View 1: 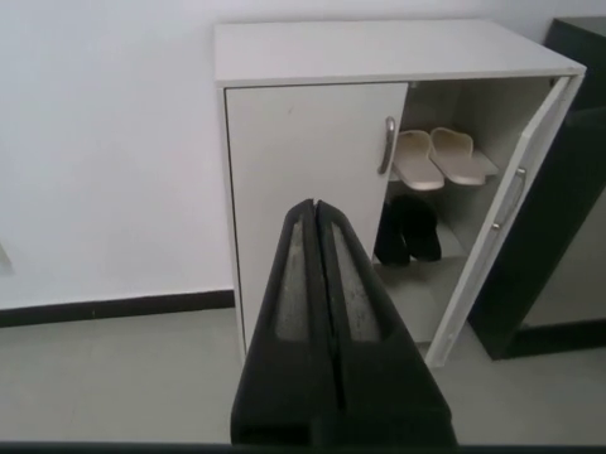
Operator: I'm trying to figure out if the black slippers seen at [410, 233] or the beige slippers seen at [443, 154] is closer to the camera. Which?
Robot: The beige slippers
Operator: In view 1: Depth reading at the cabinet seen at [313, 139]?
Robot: 60.5 centimetres
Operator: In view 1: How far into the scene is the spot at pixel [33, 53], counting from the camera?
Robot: 73.4 centimetres
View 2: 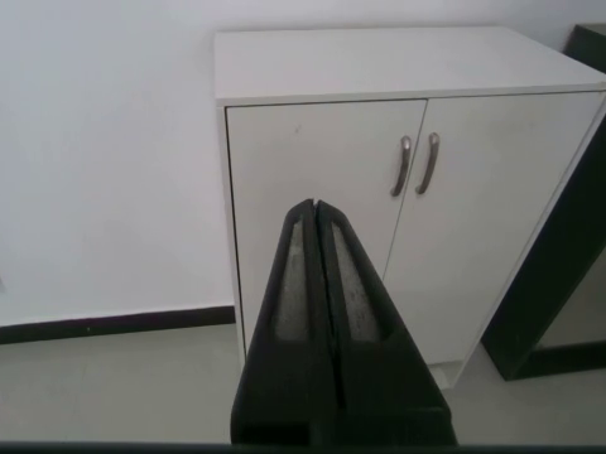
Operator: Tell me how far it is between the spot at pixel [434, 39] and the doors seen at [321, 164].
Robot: 33.6 centimetres
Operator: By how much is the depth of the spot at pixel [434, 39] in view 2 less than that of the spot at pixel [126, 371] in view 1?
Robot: 37.5 centimetres
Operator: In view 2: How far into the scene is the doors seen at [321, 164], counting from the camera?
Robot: 55.8 centimetres
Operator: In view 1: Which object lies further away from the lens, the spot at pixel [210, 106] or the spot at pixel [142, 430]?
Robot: The spot at pixel [142, 430]
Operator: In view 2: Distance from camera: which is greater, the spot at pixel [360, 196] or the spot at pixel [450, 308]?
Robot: The spot at pixel [450, 308]
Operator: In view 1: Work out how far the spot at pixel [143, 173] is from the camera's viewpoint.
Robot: 91.9 centimetres
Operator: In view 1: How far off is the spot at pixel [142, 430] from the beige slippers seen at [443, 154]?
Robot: 93.7 centimetres
